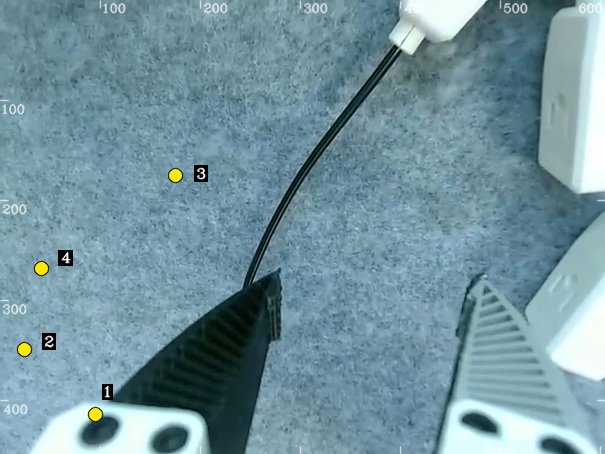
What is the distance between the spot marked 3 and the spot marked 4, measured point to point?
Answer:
9.9 cm
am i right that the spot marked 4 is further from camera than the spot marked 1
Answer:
yes
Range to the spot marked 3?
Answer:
19.3 cm
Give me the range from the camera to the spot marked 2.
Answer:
24.7 cm
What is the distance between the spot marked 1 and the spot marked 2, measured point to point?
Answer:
21.6 cm
